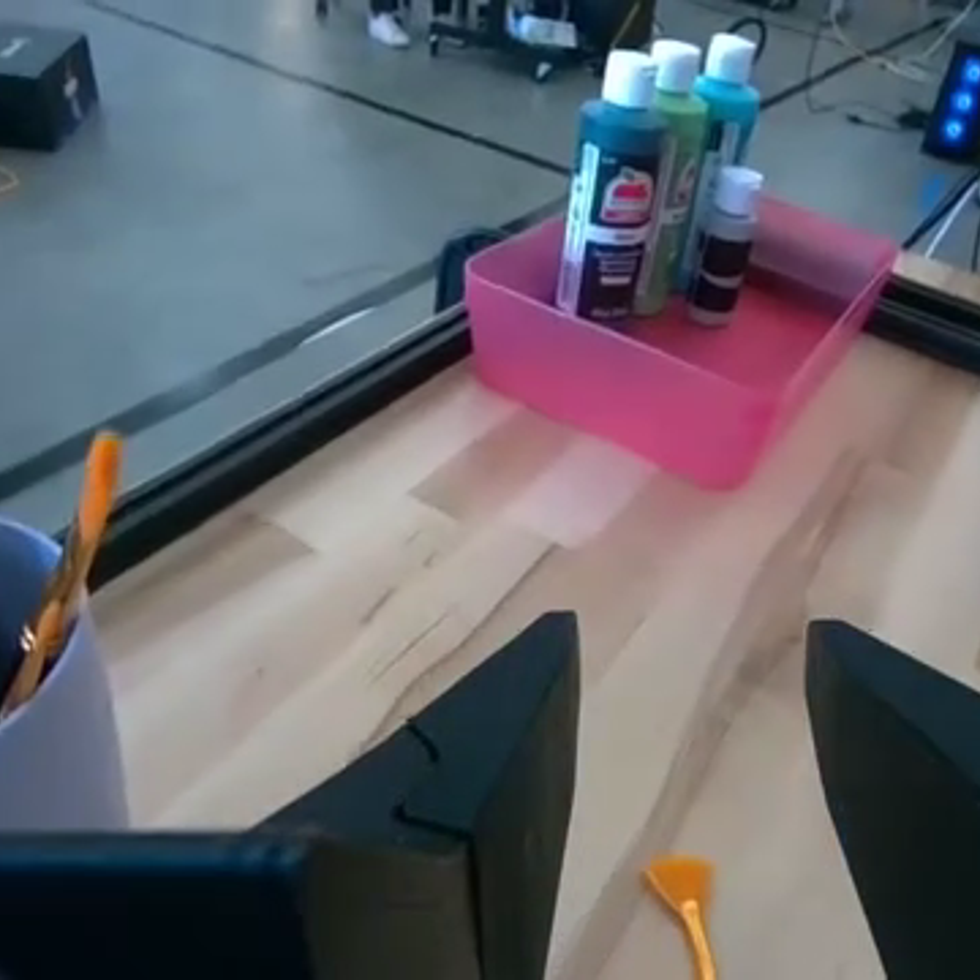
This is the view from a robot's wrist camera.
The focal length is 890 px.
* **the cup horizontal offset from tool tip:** 124 millimetres left
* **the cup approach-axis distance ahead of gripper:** 46 millimetres
